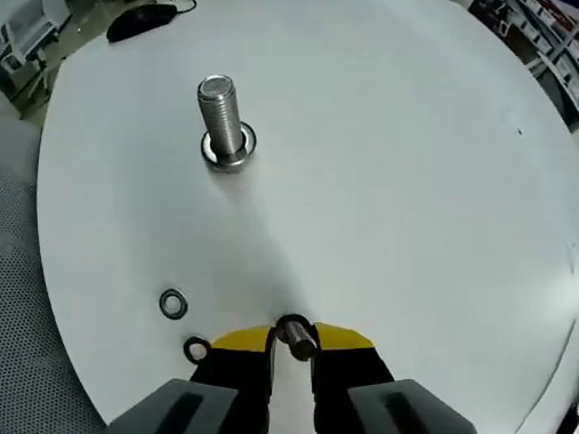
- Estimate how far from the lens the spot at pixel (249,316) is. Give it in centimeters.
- 13.3 centimeters from the camera.
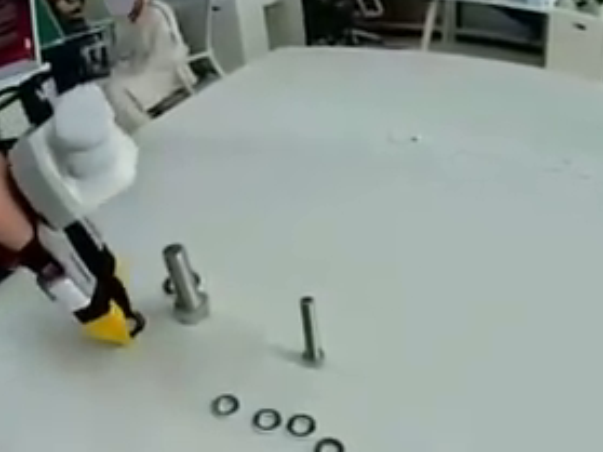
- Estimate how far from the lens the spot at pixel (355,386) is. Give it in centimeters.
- 30.3 centimeters from the camera.
